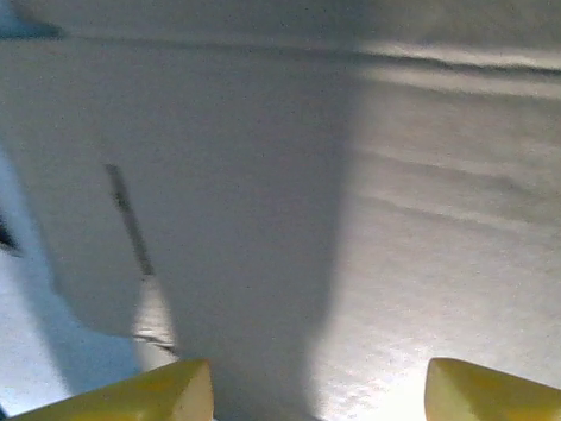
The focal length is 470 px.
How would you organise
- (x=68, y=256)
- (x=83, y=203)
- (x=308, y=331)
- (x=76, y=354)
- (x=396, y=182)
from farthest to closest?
(x=76, y=354) > (x=68, y=256) > (x=83, y=203) > (x=308, y=331) > (x=396, y=182)

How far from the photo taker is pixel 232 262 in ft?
0.622

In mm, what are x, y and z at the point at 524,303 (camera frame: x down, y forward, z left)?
(25, 122, -66)

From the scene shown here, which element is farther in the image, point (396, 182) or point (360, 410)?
point (360, 410)

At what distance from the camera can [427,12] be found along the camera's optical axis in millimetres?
103

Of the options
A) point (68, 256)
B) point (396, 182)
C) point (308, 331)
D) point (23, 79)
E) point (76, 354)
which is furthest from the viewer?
point (76, 354)

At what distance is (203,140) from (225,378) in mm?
133

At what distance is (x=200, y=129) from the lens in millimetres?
165

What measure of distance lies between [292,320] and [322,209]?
0.186 ft

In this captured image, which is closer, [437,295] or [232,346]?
[437,295]

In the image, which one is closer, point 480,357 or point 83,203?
point 480,357

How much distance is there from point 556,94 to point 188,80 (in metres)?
0.111

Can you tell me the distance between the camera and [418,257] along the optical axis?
135mm

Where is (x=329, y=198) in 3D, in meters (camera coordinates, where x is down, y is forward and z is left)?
(-0.004, 0.145, -0.016)

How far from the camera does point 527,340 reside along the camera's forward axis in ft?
0.415

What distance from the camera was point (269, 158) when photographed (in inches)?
6.00

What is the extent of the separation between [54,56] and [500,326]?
0.195 meters

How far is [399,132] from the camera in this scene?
0.121 metres

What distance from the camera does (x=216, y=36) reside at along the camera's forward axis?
0.465 ft

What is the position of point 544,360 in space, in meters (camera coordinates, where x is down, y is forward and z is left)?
(0.043, 0.126, -0.075)

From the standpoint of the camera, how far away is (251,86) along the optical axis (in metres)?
0.143

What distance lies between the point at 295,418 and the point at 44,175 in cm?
17.7

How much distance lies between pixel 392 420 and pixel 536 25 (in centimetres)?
14.7
